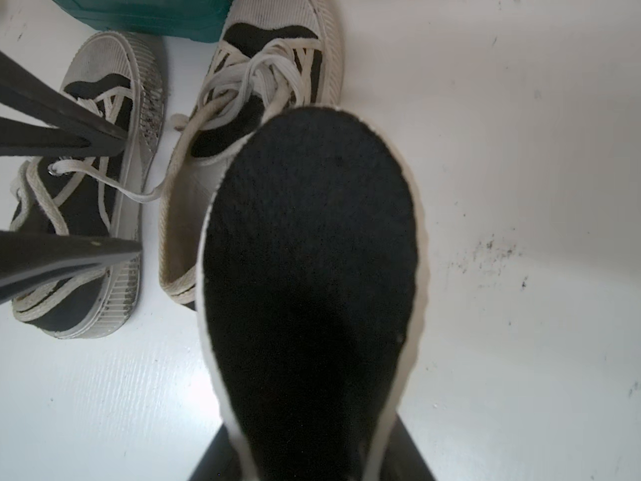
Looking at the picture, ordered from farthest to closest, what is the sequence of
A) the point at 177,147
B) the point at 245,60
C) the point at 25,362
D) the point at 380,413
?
the point at 25,362 > the point at 245,60 > the point at 177,147 > the point at 380,413

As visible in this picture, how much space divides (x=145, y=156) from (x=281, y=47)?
153mm

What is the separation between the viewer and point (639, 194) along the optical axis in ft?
0.710

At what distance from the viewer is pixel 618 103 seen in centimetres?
22.2

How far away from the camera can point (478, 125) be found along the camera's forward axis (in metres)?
0.237

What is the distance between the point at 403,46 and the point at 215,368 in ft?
0.843

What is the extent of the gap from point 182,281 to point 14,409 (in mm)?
260

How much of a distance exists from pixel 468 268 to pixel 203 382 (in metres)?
0.215

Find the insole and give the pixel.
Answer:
(309,272)

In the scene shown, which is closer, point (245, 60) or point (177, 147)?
point (177, 147)

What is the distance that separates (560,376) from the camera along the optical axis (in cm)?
21.8

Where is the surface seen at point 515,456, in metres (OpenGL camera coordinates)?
(0.120, -0.125, -0.220)

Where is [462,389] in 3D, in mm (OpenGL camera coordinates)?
(92, -91, -229)

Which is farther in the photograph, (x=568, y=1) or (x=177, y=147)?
(x=568, y=1)

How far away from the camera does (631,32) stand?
22.4 cm

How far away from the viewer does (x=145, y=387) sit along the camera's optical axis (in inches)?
10.93

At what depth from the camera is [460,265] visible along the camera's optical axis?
23.4 centimetres

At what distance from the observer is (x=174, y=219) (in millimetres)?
208
